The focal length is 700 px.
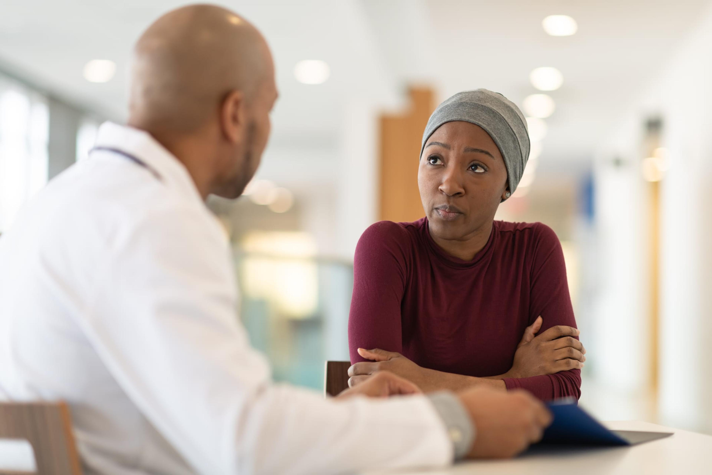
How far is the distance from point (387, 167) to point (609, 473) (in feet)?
24.4

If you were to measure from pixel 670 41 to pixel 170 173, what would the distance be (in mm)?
5823

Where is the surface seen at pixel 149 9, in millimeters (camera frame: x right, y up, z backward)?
(-1694, 1869, -5754)

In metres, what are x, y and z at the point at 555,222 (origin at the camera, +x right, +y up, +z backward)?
(4.98, 0.37, -17.55)

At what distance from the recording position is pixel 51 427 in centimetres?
80

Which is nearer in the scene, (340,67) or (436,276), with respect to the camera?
(436,276)

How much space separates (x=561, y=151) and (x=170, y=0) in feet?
25.5

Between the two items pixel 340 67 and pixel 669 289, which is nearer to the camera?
pixel 669 289

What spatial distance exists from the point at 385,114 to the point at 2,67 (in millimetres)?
4273

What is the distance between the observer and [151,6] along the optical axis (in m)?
5.67

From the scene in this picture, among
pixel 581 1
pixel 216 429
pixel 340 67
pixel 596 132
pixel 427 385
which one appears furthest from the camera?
pixel 596 132

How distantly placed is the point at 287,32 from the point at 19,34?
8.14ft

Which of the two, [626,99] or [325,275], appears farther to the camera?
[626,99]

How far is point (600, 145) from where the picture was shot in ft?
36.2

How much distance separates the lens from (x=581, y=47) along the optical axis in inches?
238

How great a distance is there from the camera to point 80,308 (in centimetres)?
84

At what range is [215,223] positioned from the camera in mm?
933

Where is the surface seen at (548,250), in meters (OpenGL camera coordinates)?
(0.47, -0.03, -1.73)

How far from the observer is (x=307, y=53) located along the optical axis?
7.12 m

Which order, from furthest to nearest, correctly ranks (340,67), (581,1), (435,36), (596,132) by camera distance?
(596,132)
(340,67)
(435,36)
(581,1)

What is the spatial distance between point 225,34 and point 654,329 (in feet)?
28.6

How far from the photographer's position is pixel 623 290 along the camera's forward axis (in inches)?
346

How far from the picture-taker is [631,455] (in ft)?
3.42
